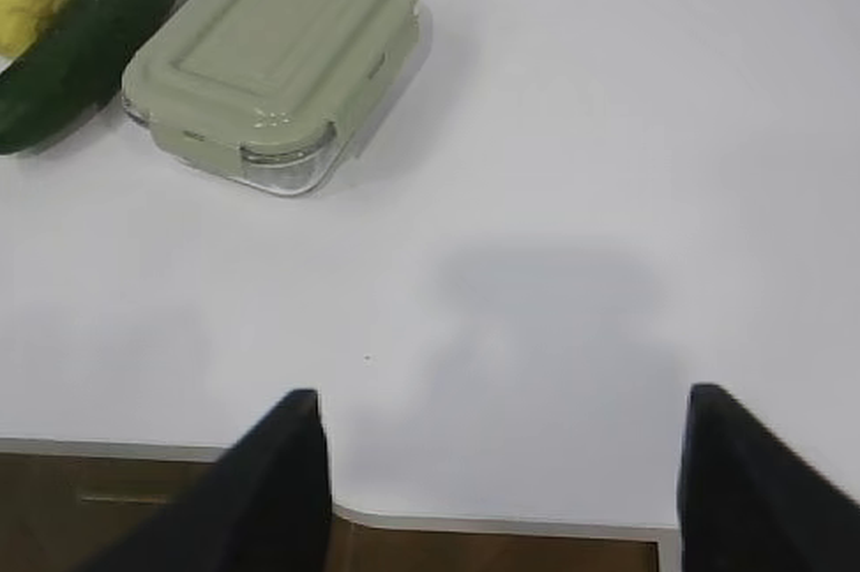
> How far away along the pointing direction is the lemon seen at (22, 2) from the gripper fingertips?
37.4 centimetres.
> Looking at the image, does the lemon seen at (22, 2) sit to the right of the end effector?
No.
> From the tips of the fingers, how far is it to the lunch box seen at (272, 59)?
32.1 centimetres.
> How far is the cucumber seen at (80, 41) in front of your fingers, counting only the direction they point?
34.9 centimetres.
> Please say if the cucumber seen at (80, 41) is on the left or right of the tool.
Left.
